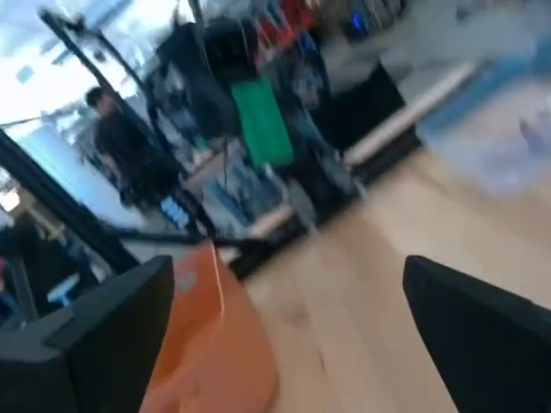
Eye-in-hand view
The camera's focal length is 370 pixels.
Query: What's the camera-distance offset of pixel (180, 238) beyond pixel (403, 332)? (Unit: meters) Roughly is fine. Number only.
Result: 0.27
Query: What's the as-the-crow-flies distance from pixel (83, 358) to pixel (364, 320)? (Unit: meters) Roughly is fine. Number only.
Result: 0.40
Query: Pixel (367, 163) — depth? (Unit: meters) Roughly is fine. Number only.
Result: 0.69
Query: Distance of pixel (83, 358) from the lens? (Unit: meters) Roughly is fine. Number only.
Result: 0.06
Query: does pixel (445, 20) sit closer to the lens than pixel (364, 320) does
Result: No.
